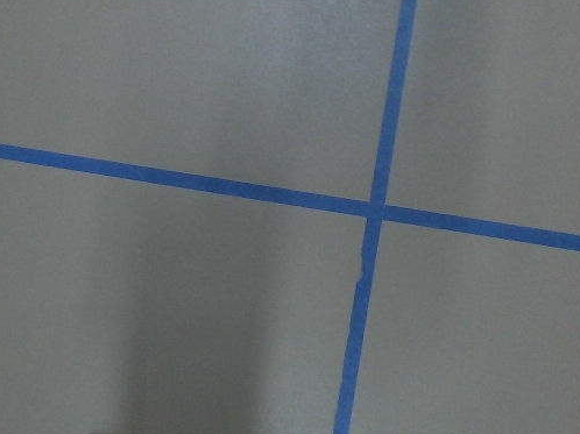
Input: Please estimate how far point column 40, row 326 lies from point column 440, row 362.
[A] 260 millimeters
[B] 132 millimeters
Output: A
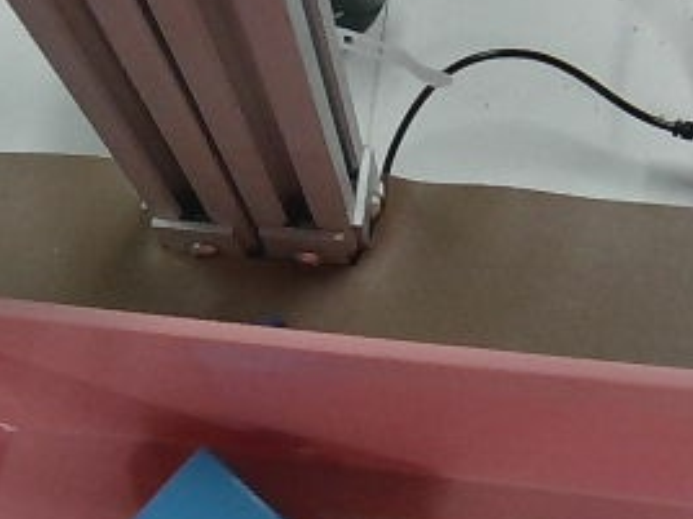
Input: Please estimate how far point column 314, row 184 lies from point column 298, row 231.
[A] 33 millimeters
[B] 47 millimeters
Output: A
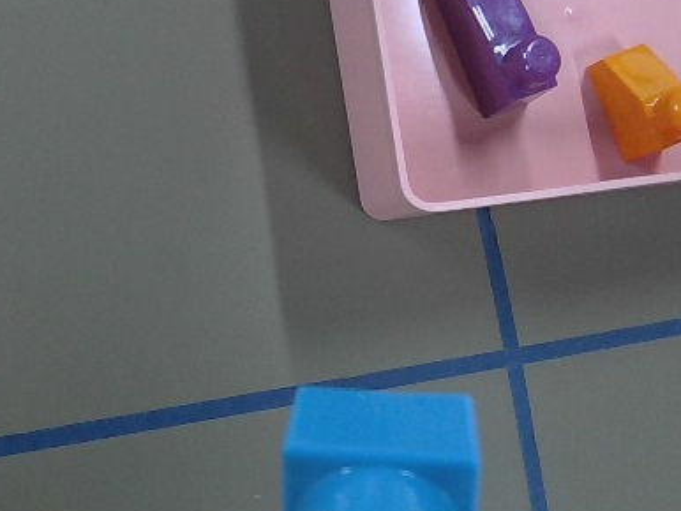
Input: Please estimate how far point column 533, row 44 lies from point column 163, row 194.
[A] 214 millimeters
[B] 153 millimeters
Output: A
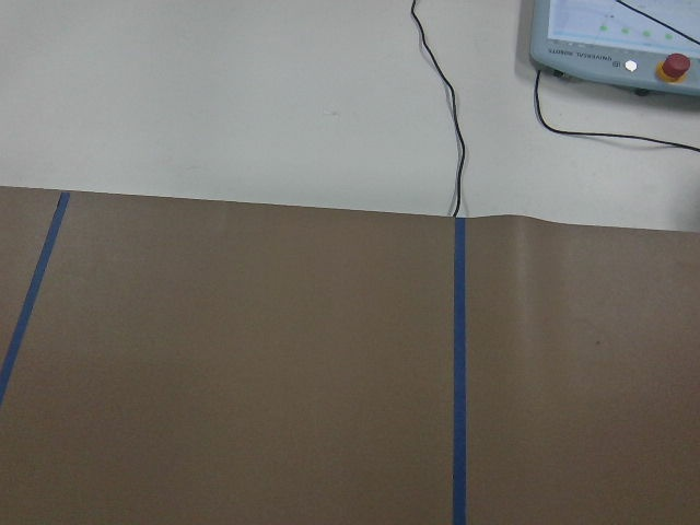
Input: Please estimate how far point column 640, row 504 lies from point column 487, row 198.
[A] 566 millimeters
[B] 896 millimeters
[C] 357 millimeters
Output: C
